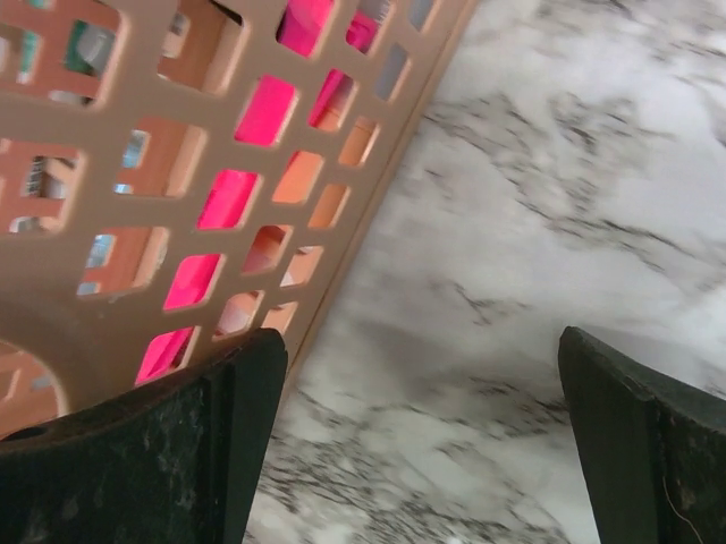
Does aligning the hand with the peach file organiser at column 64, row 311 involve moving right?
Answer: no
